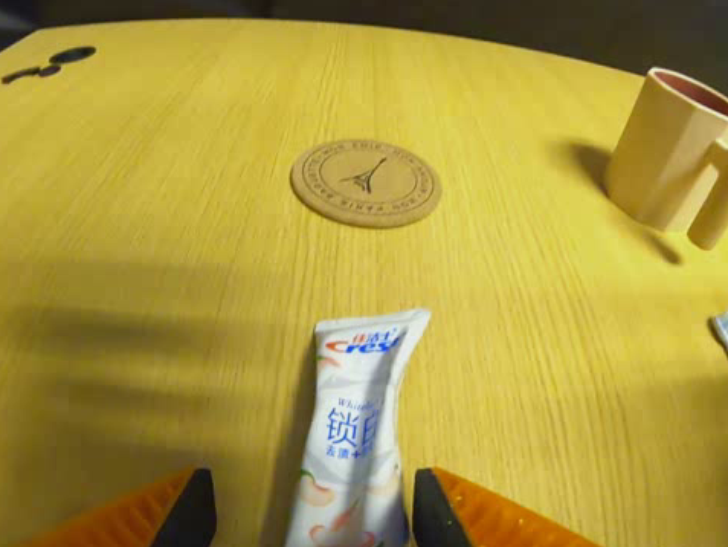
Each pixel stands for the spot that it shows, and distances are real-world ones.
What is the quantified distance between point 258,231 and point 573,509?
0.201 m

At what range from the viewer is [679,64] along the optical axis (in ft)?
1.637

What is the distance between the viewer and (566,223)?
0.888ft

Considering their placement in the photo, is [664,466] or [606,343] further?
[606,343]

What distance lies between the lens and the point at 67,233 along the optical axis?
0.223 m

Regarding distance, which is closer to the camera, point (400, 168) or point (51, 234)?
point (51, 234)

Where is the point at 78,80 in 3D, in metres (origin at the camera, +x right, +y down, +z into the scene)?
(-0.258, -0.201, 0.358)

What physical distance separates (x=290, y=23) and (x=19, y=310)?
1.592 ft

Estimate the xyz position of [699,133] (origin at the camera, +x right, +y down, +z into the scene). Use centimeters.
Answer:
(20.2, -9.1, 22.9)

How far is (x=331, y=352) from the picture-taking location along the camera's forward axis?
17.1cm

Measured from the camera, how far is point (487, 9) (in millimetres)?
491

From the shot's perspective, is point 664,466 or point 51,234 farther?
point 51,234

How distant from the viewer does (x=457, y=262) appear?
0.783 ft

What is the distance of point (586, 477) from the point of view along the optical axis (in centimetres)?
15.5

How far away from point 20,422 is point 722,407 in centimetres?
30.7

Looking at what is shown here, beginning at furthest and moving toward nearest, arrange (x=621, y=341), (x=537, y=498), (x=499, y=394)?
(x=621, y=341) → (x=499, y=394) → (x=537, y=498)

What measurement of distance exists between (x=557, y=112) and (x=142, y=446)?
432mm

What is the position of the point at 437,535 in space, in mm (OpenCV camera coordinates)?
(20, 77, 109)

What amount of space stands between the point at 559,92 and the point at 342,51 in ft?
0.751

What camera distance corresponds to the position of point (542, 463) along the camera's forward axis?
160mm

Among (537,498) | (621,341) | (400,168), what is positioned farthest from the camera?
(400,168)

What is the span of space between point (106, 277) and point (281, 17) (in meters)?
0.469

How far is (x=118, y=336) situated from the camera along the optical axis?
0.184 metres
